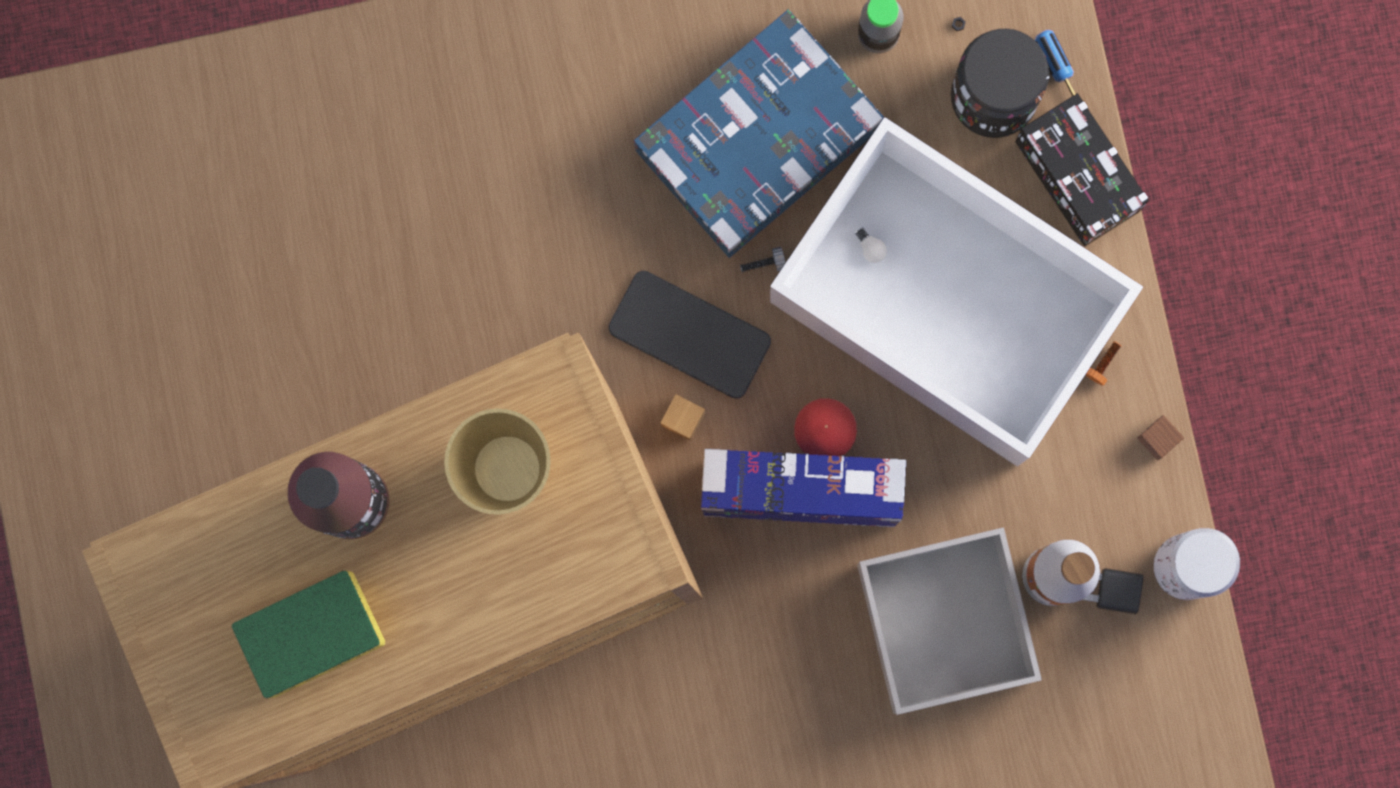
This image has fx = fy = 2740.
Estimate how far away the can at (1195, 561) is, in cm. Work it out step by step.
Physical span ≈ 6.5 cm
Endpoints: (1188, 531), (1205, 597)
Span in the image = sqrt((1205 - 1188)^2 + (597 - 531)^2) = 68 px
Depth = focal length * physical span / span in the image = 2740 * 6.5 / 68 = 261.9 cm
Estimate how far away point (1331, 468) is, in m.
3.564
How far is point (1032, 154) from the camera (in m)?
2.750
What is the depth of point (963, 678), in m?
2.741
